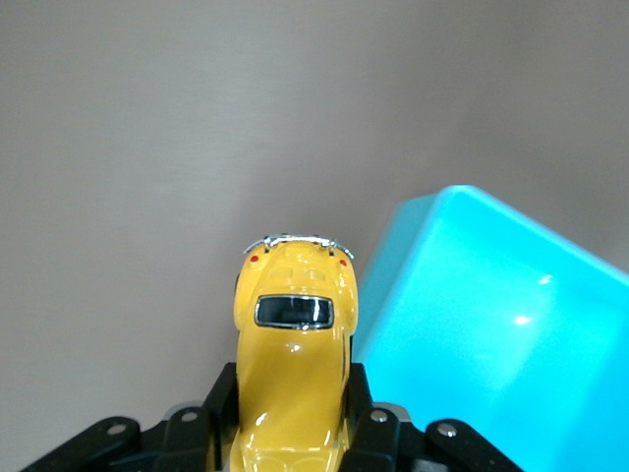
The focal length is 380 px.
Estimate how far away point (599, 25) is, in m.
0.38
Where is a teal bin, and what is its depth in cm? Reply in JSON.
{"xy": [494, 324], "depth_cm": 38.8}
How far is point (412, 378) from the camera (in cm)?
37.9
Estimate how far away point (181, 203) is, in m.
0.33
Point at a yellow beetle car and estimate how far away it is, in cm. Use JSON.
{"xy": [296, 300], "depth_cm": 12.8}
